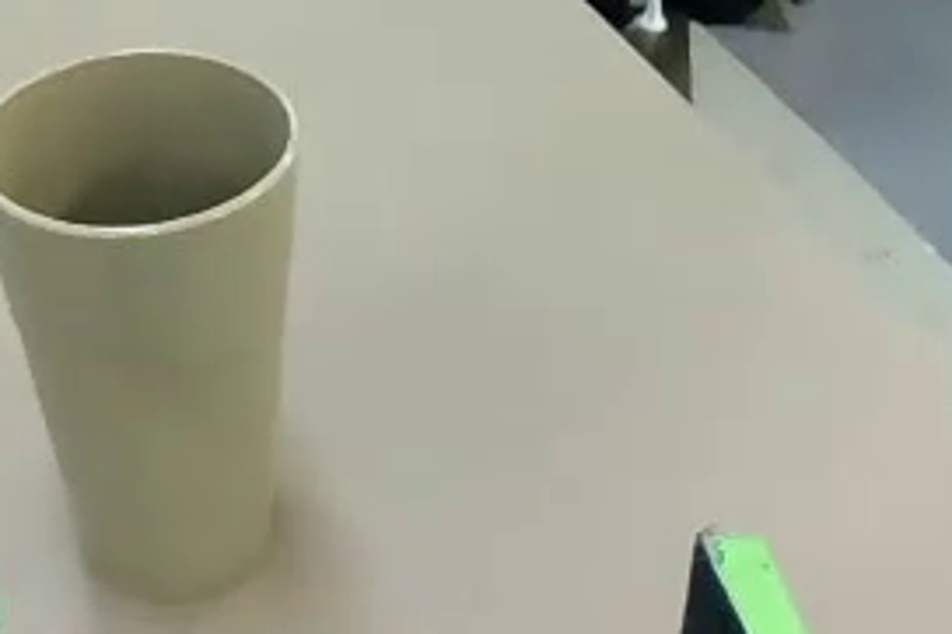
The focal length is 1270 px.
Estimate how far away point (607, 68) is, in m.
0.656
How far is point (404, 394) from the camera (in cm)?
46.7
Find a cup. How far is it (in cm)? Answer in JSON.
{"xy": [141, 317], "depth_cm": 30.8}
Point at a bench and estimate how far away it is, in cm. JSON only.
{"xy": [607, 180], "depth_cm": 57.6}
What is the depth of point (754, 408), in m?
0.459
